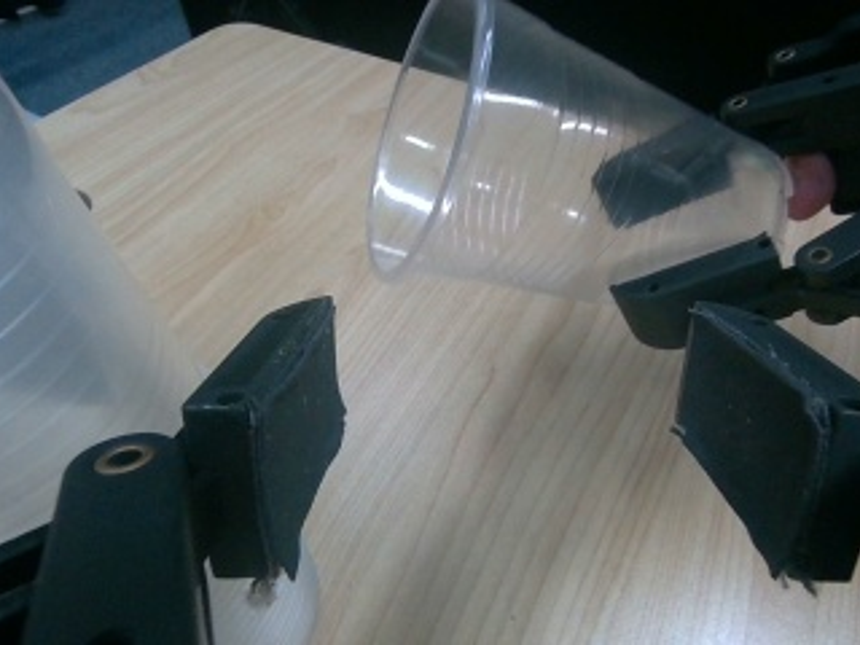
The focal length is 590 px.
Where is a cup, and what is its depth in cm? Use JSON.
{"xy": [563, 181], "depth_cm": 12.2}
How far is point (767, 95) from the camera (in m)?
0.170
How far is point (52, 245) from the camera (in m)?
0.073
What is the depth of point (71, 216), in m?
0.078
